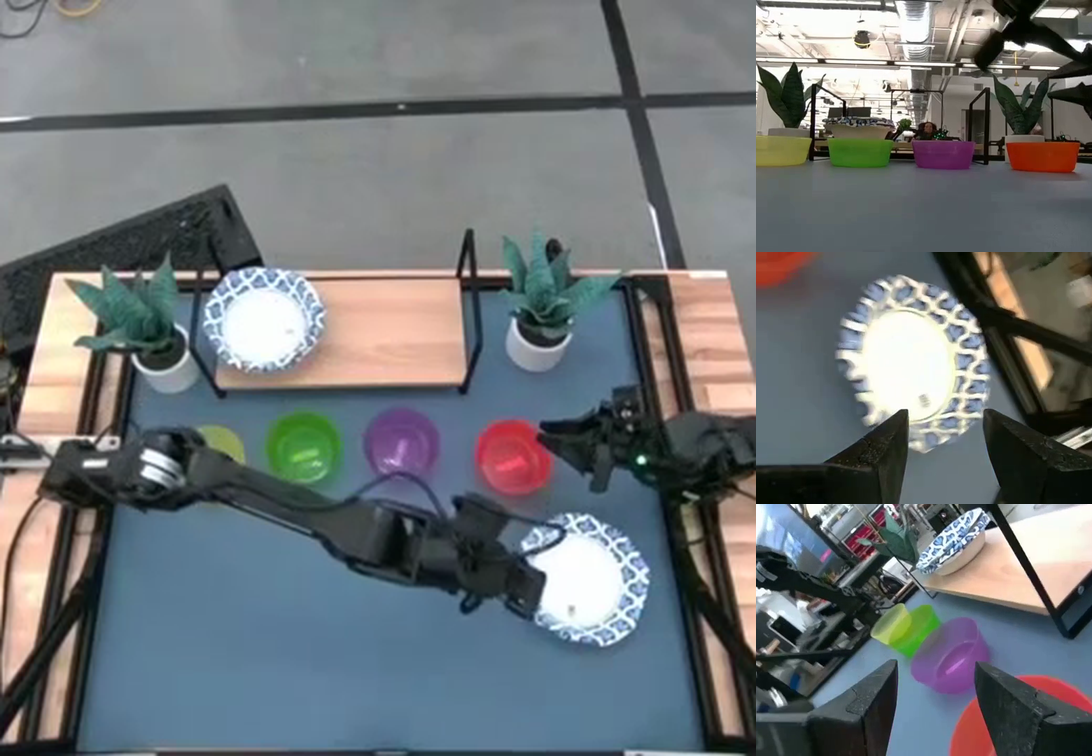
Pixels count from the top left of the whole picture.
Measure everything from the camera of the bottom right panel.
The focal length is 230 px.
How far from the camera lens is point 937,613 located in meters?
0.516

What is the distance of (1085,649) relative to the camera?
23.1 cm

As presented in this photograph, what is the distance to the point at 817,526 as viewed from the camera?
95.8 centimetres

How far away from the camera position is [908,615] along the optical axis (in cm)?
50.7

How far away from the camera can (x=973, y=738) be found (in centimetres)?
20.6

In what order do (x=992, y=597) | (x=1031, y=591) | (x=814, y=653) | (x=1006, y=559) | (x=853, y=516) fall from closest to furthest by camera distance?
(x=1031, y=591) < (x=992, y=597) < (x=1006, y=559) < (x=814, y=653) < (x=853, y=516)

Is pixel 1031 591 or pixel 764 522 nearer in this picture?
pixel 1031 591

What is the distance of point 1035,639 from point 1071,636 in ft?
0.130

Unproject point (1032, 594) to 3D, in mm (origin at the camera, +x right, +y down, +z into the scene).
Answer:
(124, -41, 267)

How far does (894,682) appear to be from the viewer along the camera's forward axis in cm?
9.5

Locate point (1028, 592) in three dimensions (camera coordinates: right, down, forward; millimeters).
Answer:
(123, -44, 273)

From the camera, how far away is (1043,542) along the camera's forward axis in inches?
12.99

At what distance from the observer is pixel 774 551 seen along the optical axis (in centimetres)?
46.2

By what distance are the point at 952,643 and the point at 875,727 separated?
1.011 feet

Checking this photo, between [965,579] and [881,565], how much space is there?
822 mm

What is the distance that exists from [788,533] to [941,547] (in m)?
0.835

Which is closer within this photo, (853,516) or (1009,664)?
(1009,664)

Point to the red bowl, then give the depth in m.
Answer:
(1062, 692), 0.176 m
